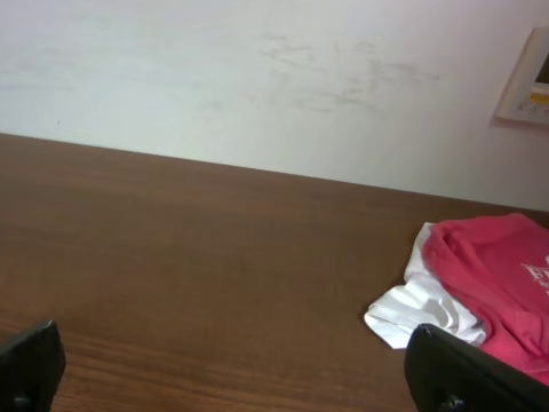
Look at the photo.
1. Distance of the spot at 56,215 from the lens?
41.5 cm from the camera.
2. In terms of distance from the camera, does the spot at 530,148 exceed the spot at 49,30? Reply YES or NO.
YES
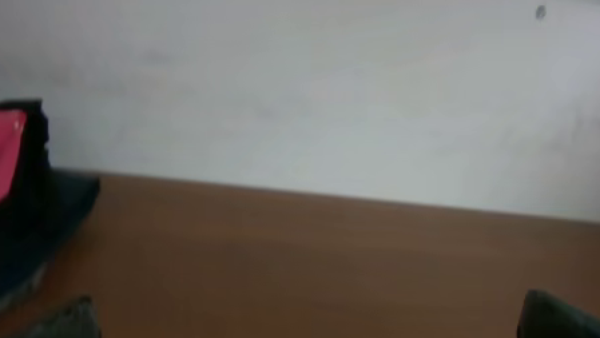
3. Distance of the spot at 87,327 from the lens?
9.2 cm from the camera.
4. In terms of distance from the camera, does the spot at 465,278 exceed the spot at 384,107? Reply YES or NO.
NO
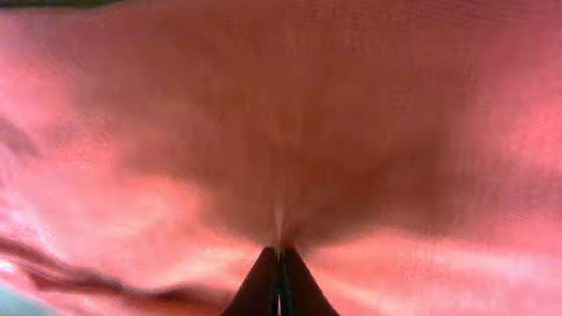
5. Distance of the red fabric near 264,132 from the lens?
8.3 cm from the camera.
6. In terms of distance from the camera, does the spot at 88,237 exceed the spot at 145,147? Reply YES or NO.
YES
